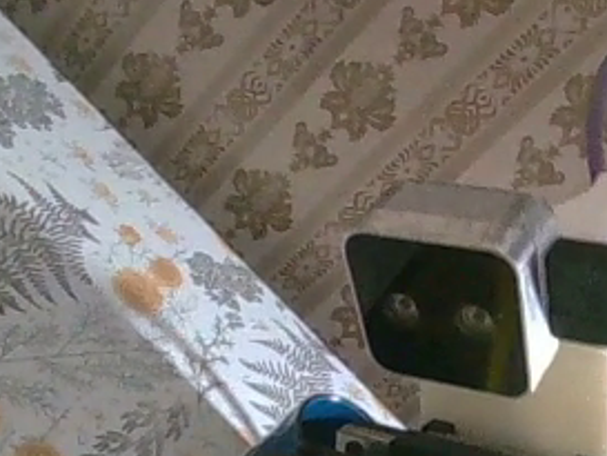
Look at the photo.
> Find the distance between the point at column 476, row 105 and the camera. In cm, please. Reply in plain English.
The point at column 476, row 105 is at a depth of 70.7 centimeters.
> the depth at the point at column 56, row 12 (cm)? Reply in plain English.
The distance between the lens and the point at column 56, row 12 is 81.7 centimeters.
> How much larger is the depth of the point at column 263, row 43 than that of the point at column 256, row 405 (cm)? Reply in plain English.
From the camera, the point at column 263, row 43 is more distant than the point at column 256, row 405 by 11.8 centimeters.
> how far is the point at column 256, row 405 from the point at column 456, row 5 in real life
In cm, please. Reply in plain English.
The point at column 256, row 405 lies at a distance from the point at column 456, row 5 of about 34.8 centimeters.
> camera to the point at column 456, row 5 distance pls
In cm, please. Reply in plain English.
In this image, the depth of the point at column 456, row 5 is roughly 69.1 centimeters.
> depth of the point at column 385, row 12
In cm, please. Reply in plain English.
Measured from the camera, the point at column 385, row 12 is 71.3 centimeters away.
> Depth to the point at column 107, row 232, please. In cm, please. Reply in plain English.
The distance from the camera to the point at column 107, row 232 is 66.3 centimeters.
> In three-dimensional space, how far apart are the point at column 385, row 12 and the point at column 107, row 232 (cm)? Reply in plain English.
The straight-line distance between the point at column 385, row 12 and the point at column 107, row 232 is 28.0 centimeters.
